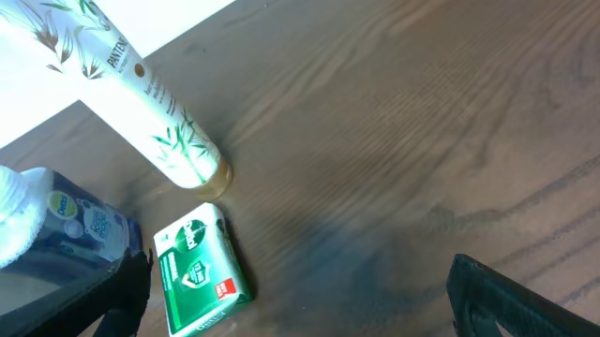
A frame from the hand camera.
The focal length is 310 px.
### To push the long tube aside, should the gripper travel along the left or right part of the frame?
left

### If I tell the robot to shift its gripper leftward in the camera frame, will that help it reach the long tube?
yes

